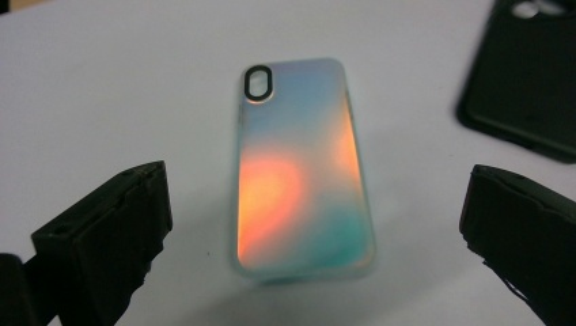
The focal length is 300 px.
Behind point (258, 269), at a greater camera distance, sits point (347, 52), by 2.6 inches.
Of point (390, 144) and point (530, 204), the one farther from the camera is point (390, 144).
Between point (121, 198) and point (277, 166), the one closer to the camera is point (121, 198).
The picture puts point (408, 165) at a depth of 7.1 inches.
